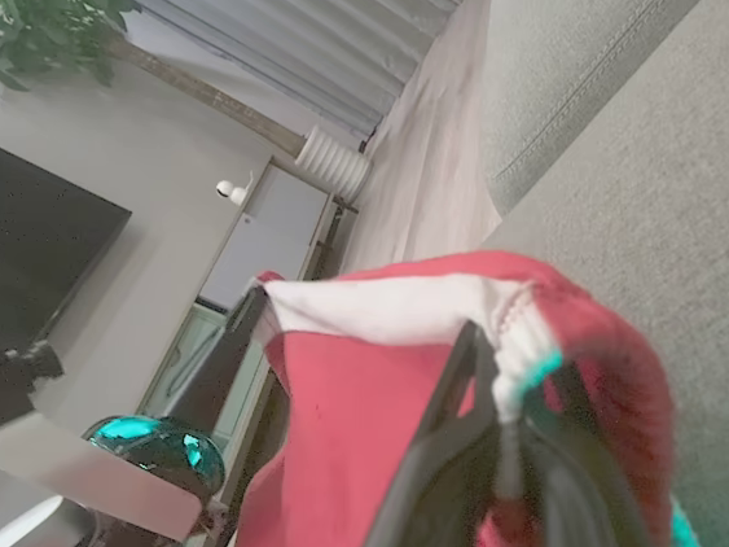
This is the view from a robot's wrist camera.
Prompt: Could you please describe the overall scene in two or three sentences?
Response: The tilted view shows a living room with a grey upholstered sofa, a pale wood-look floor, a low cabinet and a potted plant near a grey curtain. In the foreground, dark gripper fingers are at a red garment or cloth with a white band. A dark screen is partly visible on the wall at the left.

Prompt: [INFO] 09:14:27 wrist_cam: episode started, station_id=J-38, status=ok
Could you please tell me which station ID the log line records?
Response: The log line records the station ID J-38.

Prompt: What distance separates the surface at (201, 66) from the camera (cm)?
Response: Roughly 393 cm

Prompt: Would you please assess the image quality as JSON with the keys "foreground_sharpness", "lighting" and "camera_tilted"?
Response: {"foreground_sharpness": "blurry", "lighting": "soft indoor light", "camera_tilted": true}

